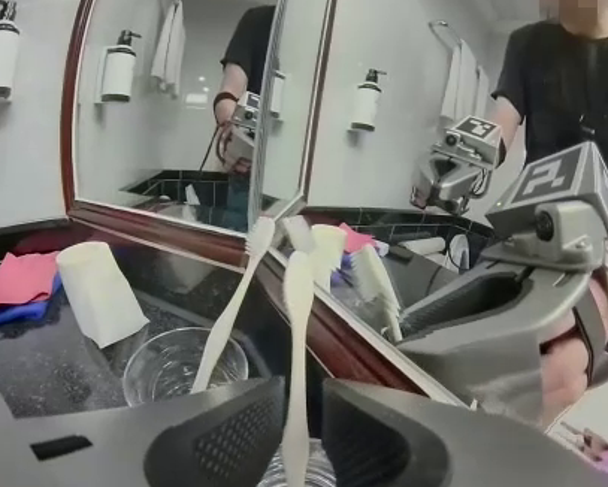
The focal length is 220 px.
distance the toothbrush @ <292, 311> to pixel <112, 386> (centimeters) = 21.8
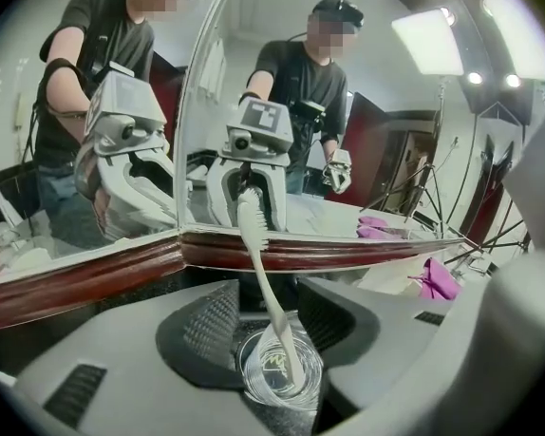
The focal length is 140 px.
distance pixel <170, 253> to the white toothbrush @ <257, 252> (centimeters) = 7.4
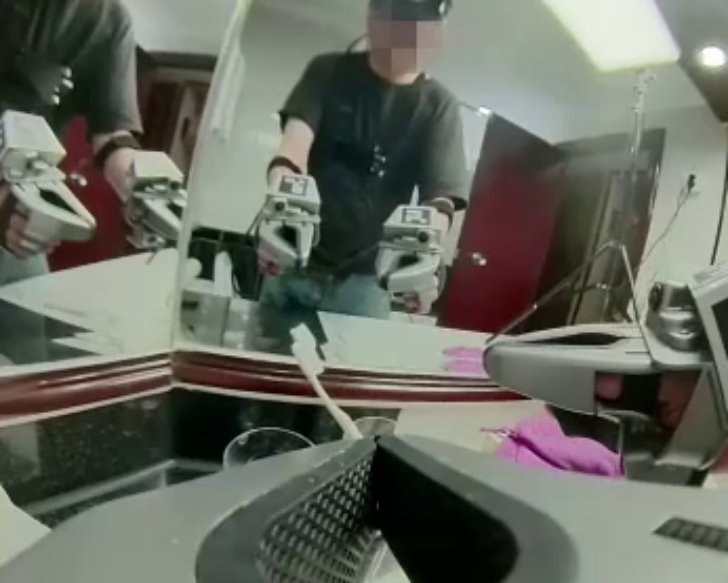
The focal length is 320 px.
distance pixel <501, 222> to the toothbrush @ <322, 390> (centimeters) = 184.9
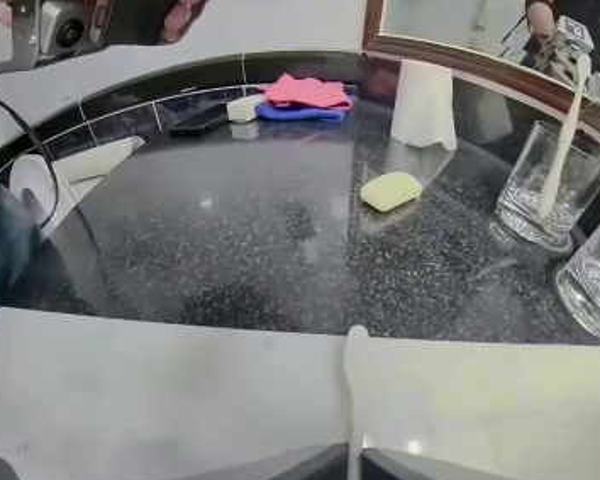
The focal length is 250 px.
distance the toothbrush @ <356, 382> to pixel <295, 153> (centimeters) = 26.8
